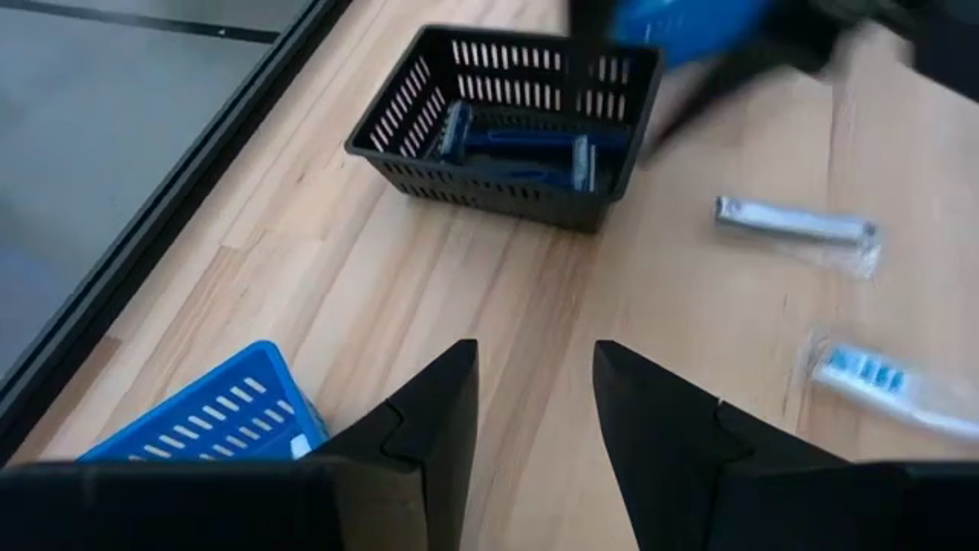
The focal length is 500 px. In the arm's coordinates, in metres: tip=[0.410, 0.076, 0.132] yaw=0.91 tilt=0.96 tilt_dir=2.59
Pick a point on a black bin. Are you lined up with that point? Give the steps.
Black bin: pixel (505, 124)
Going straight down, the gripper lands at: (563, 490)
Offset right in the picture ≈ -0.019 m
Offset up in the picture ≈ 0.227 m
Picture right, in the arm's axes = (cos(yaw), sin(yaw)) = (cos(0.91), sin(0.91)) = (0.614, 0.790)
Picture up, in the arm's axes = (-sin(yaw), cos(yaw)) = (-0.790, 0.614)
Move = offset right * picture right + offset up * picture up = -0.019 * (0.614, 0.790) + 0.227 * (-0.790, 0.614) = (-0.191, 0.124) m
Target = tip + move = (0.410, 0.076) + (-0.191, 0.124) = (0.219, 0.200) m
Distance to move = sqrt((-0.191)^2 + 0.124^2) = 0.228 m
Lined up (within 0.02 m)? 0.228 >= 0.02, so no
